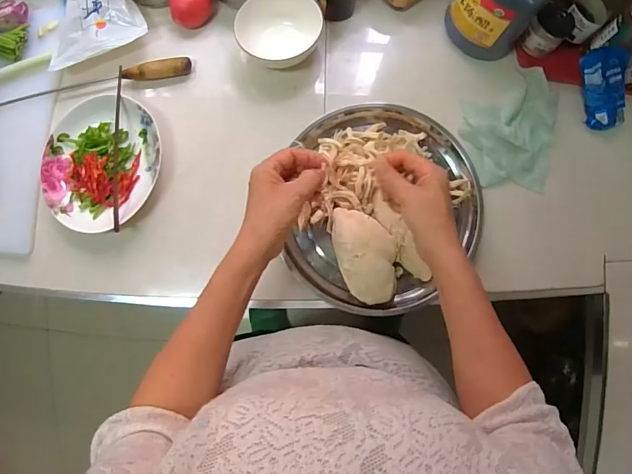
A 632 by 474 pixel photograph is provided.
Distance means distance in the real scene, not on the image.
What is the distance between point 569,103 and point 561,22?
0.458 ft

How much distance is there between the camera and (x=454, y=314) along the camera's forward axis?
1.392 ft

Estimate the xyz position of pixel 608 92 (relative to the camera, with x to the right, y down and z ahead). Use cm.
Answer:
(48.2, -23.7, 59.4)

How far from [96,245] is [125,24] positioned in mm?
344

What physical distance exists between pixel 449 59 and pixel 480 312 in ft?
1.404

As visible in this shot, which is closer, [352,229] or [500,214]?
[352,229]

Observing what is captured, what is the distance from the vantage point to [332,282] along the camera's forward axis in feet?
1.966

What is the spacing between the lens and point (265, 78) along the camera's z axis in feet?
2.076

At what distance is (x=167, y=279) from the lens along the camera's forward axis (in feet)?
1.947

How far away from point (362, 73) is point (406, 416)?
50.2 cm

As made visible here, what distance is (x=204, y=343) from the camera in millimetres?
394

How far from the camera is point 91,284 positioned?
59.0 centimetres

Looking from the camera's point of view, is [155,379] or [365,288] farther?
[365,288]

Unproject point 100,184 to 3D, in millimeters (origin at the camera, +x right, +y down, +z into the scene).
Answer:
(-312, -72, 588)

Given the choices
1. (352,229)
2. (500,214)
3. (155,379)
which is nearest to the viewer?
(155,379)

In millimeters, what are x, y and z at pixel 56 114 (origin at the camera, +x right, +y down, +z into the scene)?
(-433, -195, 628)

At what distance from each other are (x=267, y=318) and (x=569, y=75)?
3.530 feet

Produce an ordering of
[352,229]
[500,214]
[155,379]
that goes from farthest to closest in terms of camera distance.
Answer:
[500,214]
[352,229]
[155,379]

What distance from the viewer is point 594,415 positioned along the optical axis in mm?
599

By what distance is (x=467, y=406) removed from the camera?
0.408 m

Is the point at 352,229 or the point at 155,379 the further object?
the point at 352,229

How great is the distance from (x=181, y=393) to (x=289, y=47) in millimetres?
466

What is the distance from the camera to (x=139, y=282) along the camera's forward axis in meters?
0.592
